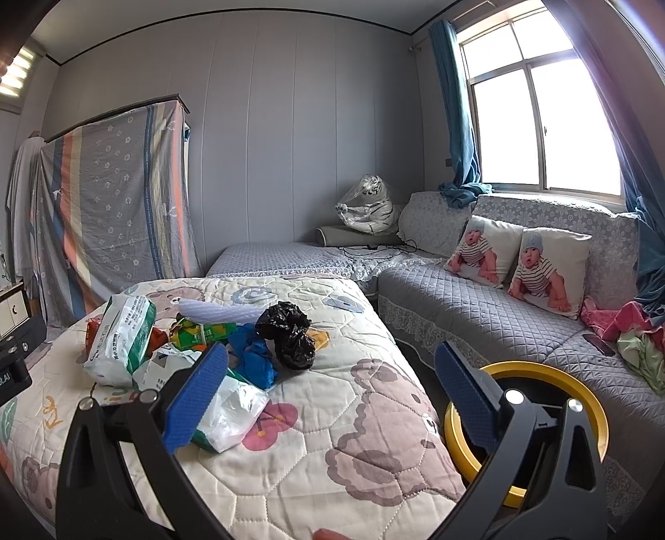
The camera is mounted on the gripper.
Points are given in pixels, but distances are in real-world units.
the point at (481, 175) → the point at (181, 182) length = 7.6 ft.
the point at (174, 195) camera distance = 4.6 ft.
sensor-to-point at (174, 165) distance = 4.4 ft.
depth to the point at (222, 311) = 1.2 ft.
the point at (282, 171) z distance from camera = 6.7 ft.
closer to camera (the point at (181, 182) vs the point at (198, 320)) = The point at (198, 320).
the point at (481, 175) range from camera = 5.9 ft.
